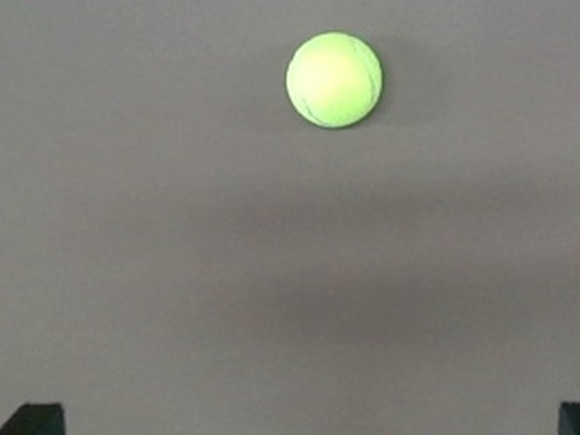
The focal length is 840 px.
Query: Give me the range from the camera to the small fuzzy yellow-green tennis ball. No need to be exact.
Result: 0.57 meters
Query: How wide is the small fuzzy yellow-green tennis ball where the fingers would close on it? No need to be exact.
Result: 0.06 meters
